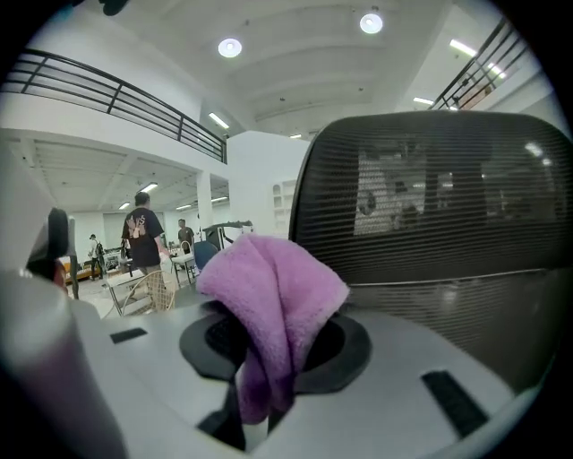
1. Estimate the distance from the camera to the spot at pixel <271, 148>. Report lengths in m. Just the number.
2.95
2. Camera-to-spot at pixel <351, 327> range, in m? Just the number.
0.07
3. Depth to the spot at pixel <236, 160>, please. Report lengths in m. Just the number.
3.29
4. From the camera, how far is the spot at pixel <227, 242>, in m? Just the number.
2.26
